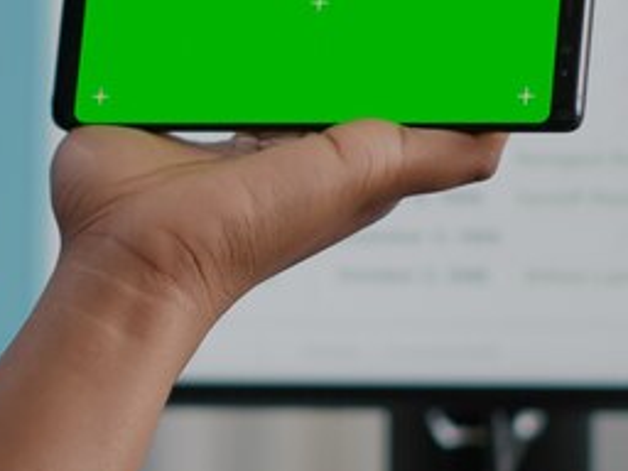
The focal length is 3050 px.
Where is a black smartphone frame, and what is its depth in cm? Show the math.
Location: (567, 11)
Edge pixels: (62, 20), (592, 6)
Apparent size = sqrt((592 - 62)**2 + (20 - 6)**2) = 530 px
Actual size ~ 15.9 cm
Depth = focal length * actual size / apparent size = 3050 * 15.9 / 530 = 91.5 cm
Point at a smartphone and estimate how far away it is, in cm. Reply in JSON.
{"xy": [329, 3], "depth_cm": 93.4}
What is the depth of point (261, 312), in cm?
116.7
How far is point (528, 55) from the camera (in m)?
0.909
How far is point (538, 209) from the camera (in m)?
1.153
